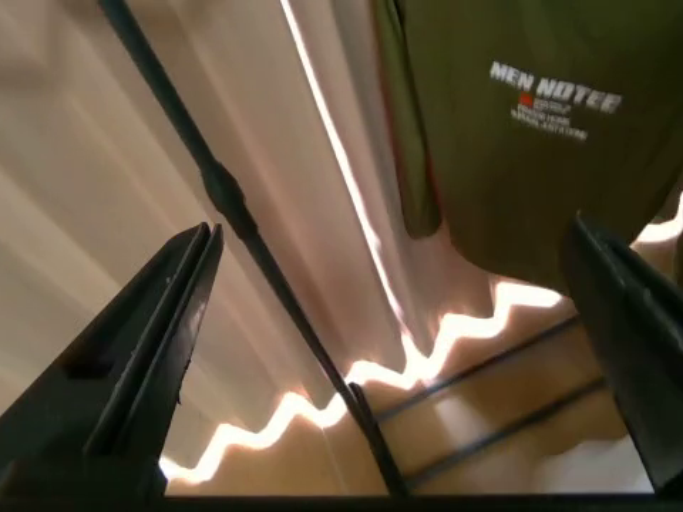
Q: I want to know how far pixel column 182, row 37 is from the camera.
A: 51.0 cm
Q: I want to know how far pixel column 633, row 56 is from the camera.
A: 39.7 cm
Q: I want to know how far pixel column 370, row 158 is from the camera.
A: 69.6 cm
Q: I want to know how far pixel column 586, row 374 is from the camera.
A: 105.8 cm
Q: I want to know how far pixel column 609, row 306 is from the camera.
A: 12.1 cm
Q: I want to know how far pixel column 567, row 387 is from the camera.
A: 105.2 cm
